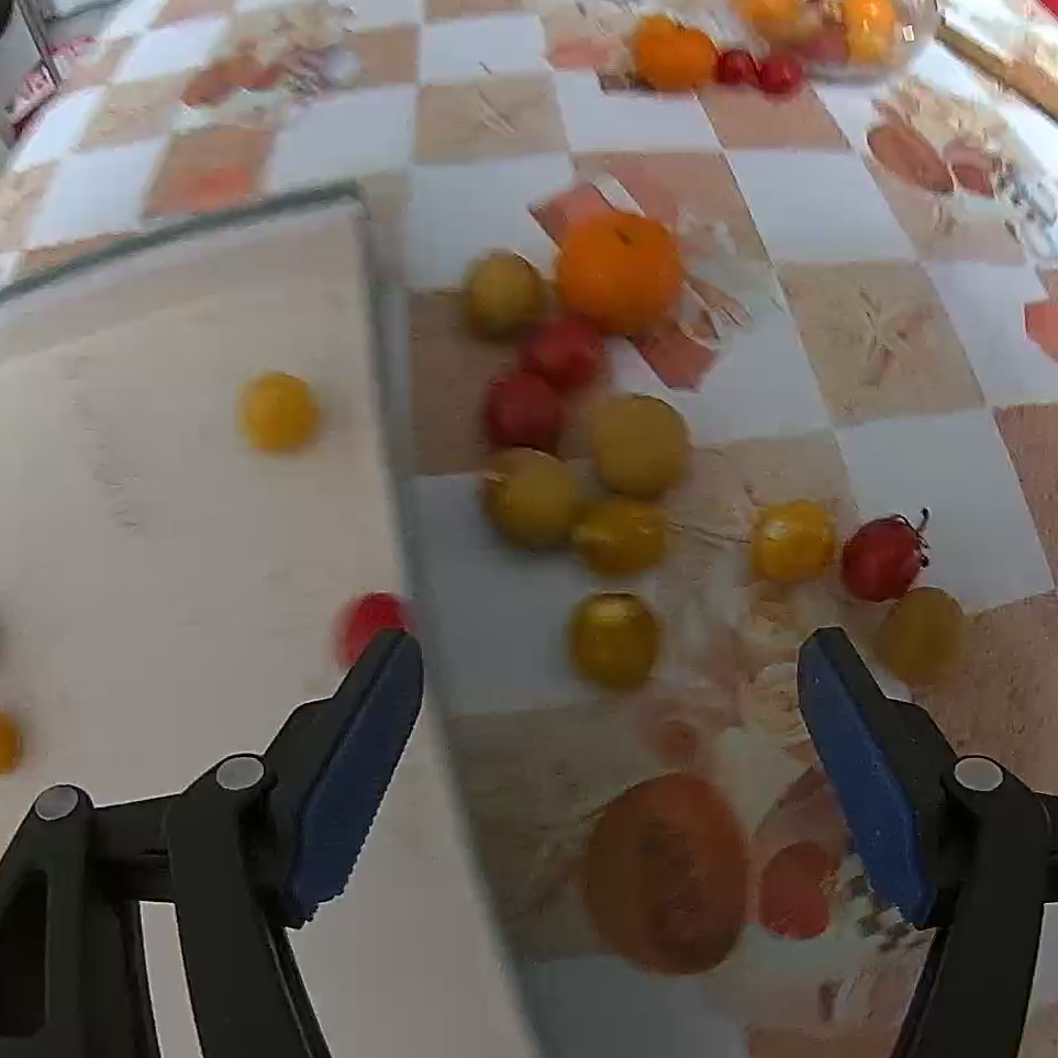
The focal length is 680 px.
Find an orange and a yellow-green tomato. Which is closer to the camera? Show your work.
Orange: at (617, 270), depth ~ 18.8 cm
Yellow-green tomato: at (612, 641), depth ~ 15.6 cm
Compare the depths: 15.6 < 18.8
Closer to the camera: yellow-green tomato
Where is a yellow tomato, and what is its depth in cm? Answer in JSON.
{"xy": [277, 410], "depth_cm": 16.7}
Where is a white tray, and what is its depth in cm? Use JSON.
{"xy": [107, 569], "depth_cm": 15.5}
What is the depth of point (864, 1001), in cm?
12.6
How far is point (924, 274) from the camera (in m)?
0.235
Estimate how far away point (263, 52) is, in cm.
28.2
